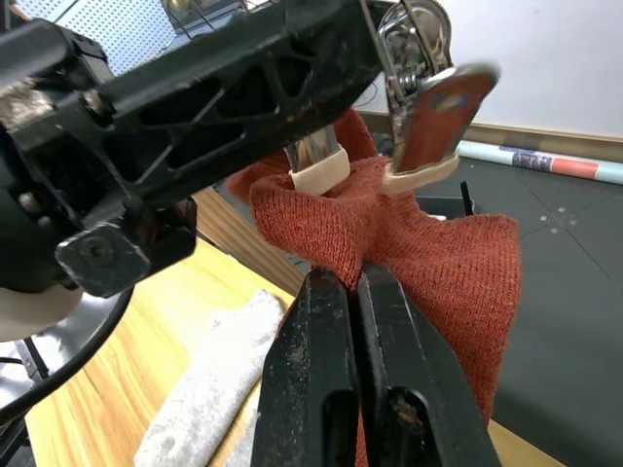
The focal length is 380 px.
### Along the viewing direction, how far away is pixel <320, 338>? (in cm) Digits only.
6.5

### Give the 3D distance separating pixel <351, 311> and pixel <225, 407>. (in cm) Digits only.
27.7

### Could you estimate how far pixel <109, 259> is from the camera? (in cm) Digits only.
7.6

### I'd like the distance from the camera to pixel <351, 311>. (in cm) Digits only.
8.1

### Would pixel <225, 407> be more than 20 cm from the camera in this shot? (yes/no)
yes

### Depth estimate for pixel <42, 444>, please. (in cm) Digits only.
40.9

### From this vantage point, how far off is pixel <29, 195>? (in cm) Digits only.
7.8

